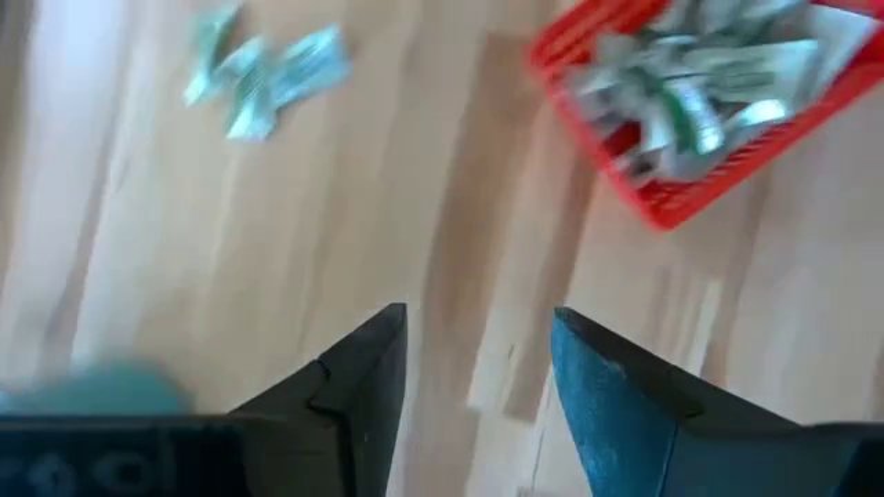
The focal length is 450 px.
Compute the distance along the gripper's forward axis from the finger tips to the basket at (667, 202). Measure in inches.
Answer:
4.9 inches more.
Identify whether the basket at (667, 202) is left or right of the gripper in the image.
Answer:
Right for the basket at (667, 202).
